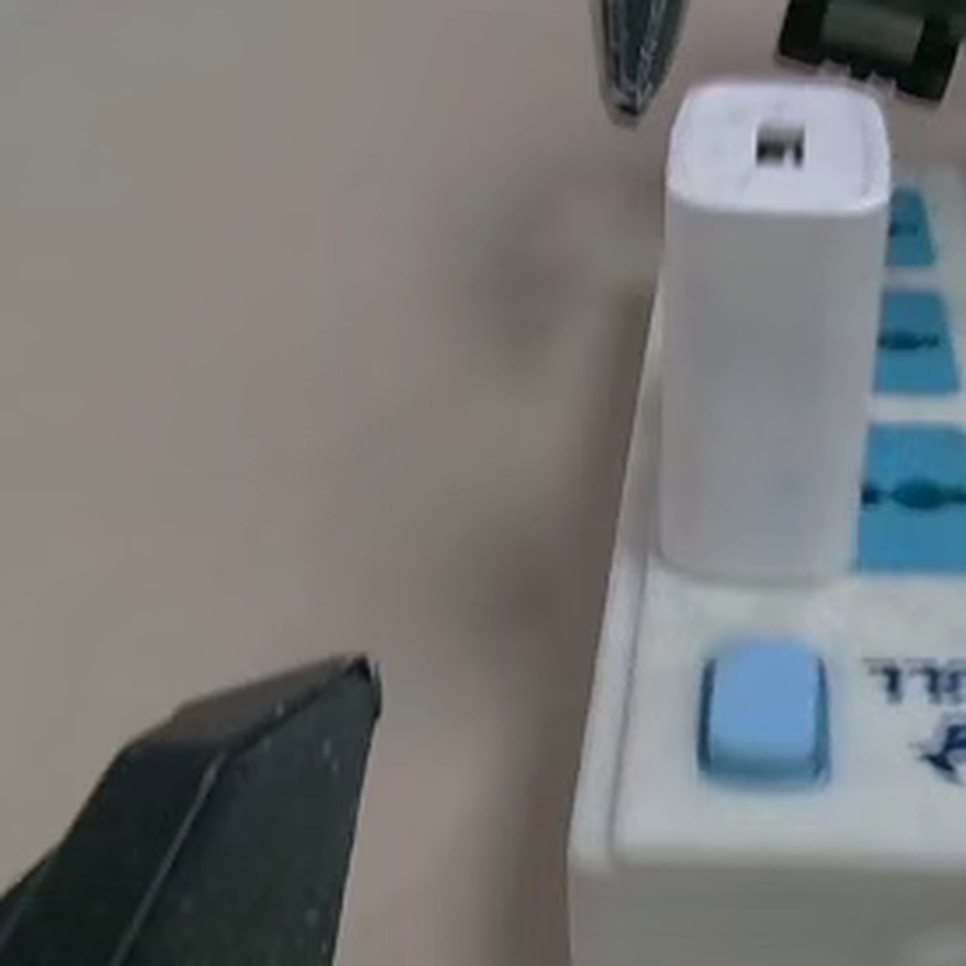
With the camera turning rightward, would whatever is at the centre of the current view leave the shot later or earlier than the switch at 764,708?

earlier

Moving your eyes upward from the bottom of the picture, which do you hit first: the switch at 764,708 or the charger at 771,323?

the switch

